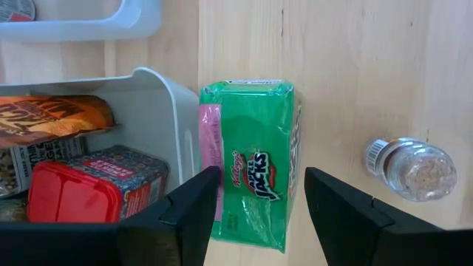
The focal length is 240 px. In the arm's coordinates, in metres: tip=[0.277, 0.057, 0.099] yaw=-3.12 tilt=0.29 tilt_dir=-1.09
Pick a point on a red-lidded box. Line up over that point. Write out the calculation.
Red-lidded box: at (96, 188)
Spot straight below the gripper: (260, 177)
Gap right in the picture ≈ -0.107 m
Gap up in the picture ≈ -0.019 m
Picture right, in the arm's axes = (cos(yaw), sin(yaw)) = (cos(-3.12), sin(-3.12)) = (-1.000, -0.022)
Picture up, in the arm's axes = (-sin(yaw), cos(yaw)) = (0.022, -1.000)
Move = gap right × picture right + gap up × picture up = -0.107 × (-1.000, -0.022) + (-0.019) × (0.022, -1.000) = (0.107, 0.021) m
Goal = tip + move = (0.277, 0.057) + (0.107, 0.021) = (0.384, 0.078) m
Distance to move = √(0.107² + 0.021²) = 0.109 m
Lined up already (within 0.02 m)? 0.109 ≥ 0.02, so no
